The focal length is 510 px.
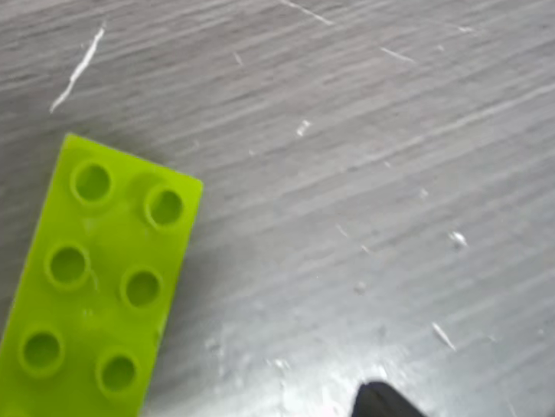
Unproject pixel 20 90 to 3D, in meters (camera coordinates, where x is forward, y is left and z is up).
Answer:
(0.108, 0.059, 0.025)

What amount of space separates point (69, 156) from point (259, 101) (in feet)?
0.19

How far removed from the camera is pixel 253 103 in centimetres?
13.6

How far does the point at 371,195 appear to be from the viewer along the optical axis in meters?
0.15

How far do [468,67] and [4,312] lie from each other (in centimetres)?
14.0

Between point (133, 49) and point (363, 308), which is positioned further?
point (363, 308)

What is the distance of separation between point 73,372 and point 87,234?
2.5cm

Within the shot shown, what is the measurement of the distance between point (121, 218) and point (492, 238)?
0.366 feet

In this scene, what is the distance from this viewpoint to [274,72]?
138 millimetres

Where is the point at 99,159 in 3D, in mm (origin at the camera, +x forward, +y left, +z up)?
(97, 35, 9)

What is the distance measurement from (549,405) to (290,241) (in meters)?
0.09

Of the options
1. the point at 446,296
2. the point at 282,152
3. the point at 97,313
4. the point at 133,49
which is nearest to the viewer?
the point at 97,313

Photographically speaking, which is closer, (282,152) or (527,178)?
(282,152)

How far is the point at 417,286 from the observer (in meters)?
0.16

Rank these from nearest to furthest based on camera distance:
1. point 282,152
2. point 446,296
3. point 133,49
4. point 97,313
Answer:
1. point 97,313
2. point 133,49
3. point 282,152
4. point 446,296

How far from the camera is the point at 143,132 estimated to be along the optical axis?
0.12 m

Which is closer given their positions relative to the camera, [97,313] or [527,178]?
[97,313]

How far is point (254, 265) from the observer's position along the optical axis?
0.14m

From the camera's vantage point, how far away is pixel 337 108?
14.7 centimetres

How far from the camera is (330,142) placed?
147 millimetres

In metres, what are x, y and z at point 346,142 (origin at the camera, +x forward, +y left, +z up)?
(0.149, -0.017, 0.017)

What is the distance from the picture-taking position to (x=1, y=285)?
4.28 inches

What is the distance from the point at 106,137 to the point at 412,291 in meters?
0.09
